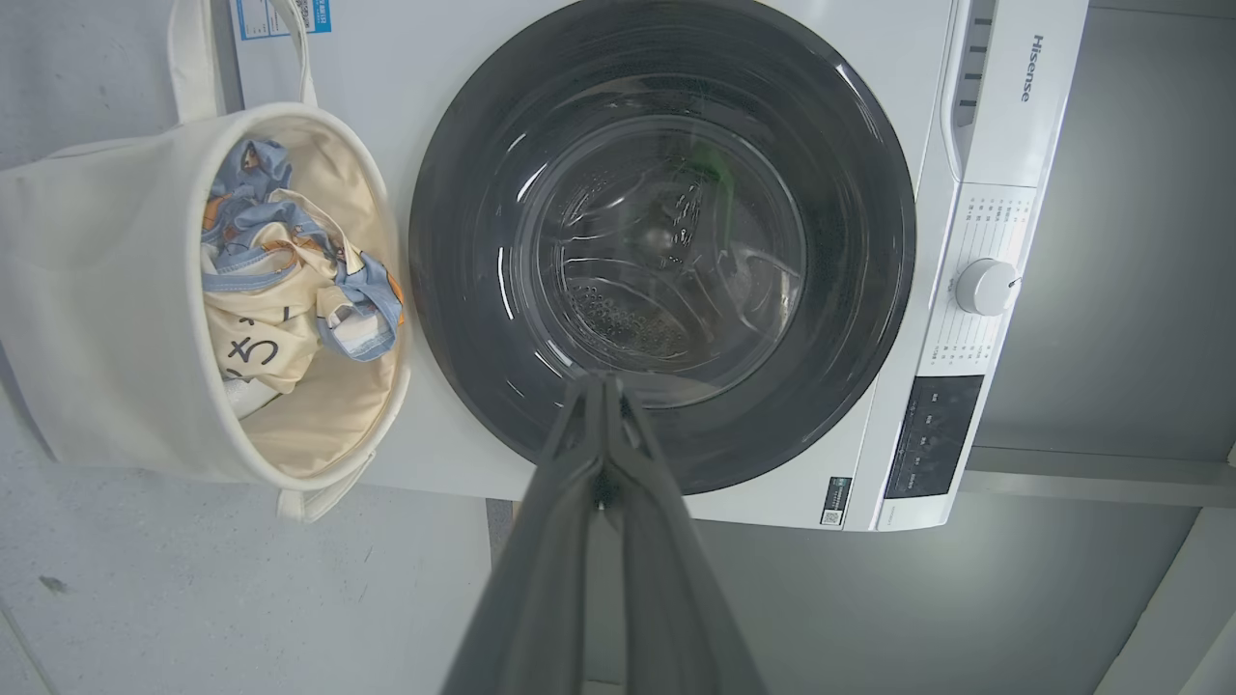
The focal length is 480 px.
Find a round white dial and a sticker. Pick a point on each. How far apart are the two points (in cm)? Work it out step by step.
Round white dial: pixel (989, 281), depth ≈ 43.4 cm
Sticker: pixel (838, 484), depth ≈ 53.1 cm
Offset across the image ≈ 24.1 cm
Depth offset = 53.1 − 43.4 = 9.7 cm
Total distance = √(offset across the image² + depth offset²) = √(24.1² + 9.7²) = 26.0 cm
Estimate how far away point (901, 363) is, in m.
0.478
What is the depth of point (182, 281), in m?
0.278
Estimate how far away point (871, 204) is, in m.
0.411
